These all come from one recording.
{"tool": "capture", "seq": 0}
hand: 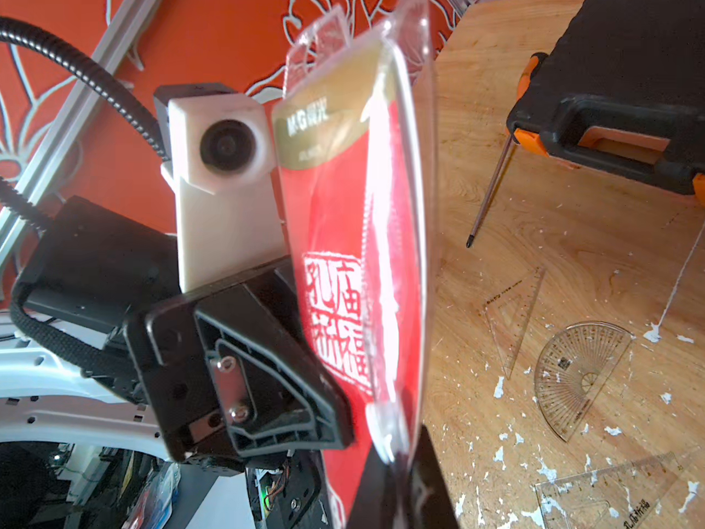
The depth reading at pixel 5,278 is 63.7 cm.
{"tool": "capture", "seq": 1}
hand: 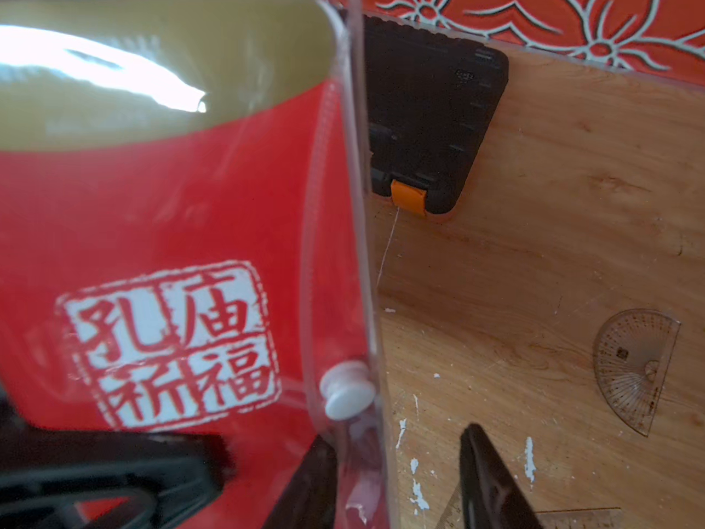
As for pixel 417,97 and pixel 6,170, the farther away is pixel 417,97.
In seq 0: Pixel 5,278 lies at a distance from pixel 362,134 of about 75.5 cm.
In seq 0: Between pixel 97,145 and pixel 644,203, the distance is 74.5 cm.
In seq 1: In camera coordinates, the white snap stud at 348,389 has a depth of 9.0 cm.
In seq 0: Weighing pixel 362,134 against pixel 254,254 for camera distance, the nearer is pixel 362,134.
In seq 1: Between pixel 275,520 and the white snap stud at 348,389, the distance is 2.7 cm.
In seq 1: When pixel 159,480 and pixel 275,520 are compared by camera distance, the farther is pixel 159,480.
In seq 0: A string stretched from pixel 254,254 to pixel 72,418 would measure 37.6 cm.
